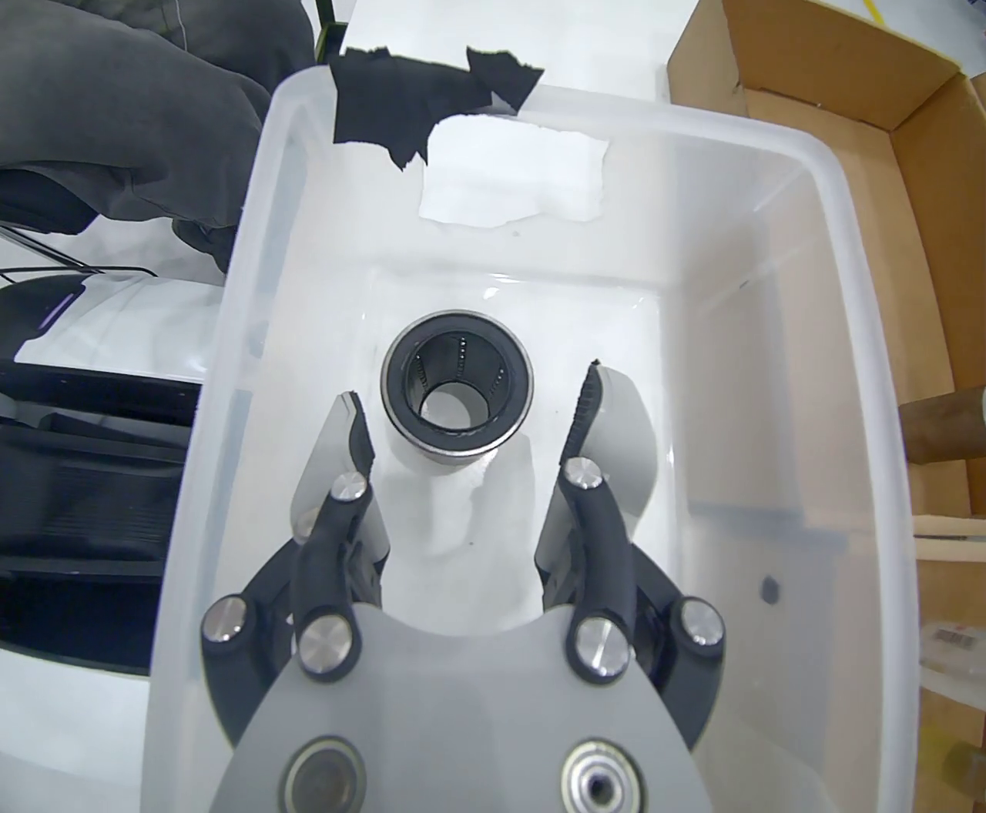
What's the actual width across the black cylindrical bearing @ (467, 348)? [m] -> 0.052
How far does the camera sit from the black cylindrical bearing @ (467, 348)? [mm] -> 140
